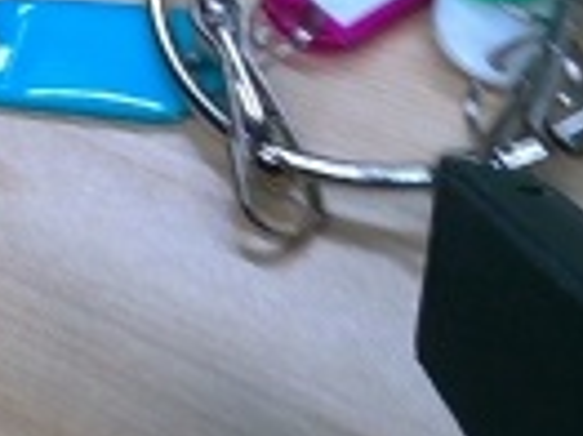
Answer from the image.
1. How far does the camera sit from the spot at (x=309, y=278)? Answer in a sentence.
The spot at (x=309, y=278) sits about 141 millimetres away.
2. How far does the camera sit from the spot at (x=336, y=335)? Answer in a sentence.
The spot at (x=336, y=335) sits about 137 millimetres away.
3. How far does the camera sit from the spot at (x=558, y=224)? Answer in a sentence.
The spot at (x=558, y=224) sits about 91 millimetres away.
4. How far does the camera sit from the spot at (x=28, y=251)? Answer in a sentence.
The spot at (x=28, y=251) sits about 141 millimetres away.
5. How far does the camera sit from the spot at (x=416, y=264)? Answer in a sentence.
The spot at (x=416, y=264) sits about 142 millimetres away.
